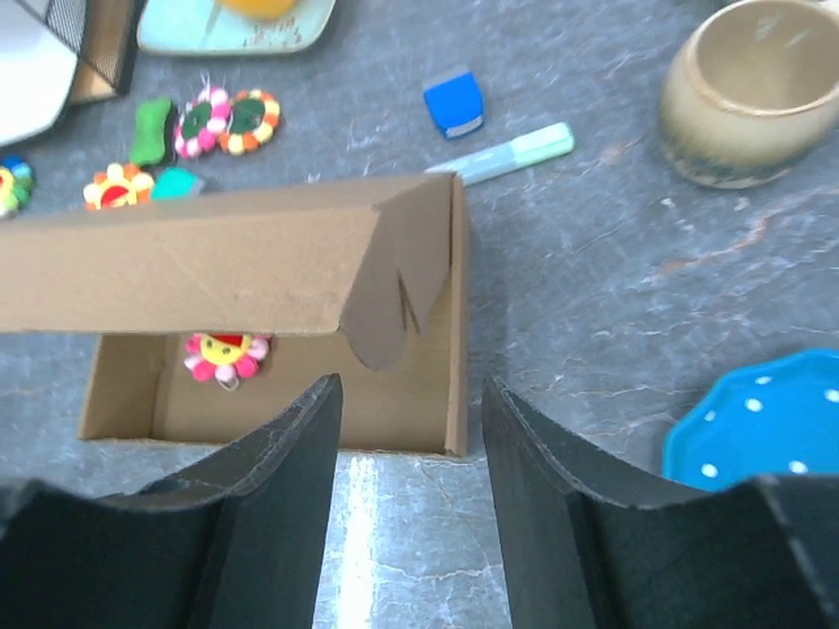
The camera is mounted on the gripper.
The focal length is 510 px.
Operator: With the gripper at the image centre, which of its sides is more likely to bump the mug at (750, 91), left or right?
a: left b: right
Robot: b
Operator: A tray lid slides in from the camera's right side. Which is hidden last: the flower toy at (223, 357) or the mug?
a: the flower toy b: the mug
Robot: a
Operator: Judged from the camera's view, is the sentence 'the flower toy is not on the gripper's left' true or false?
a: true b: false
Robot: b
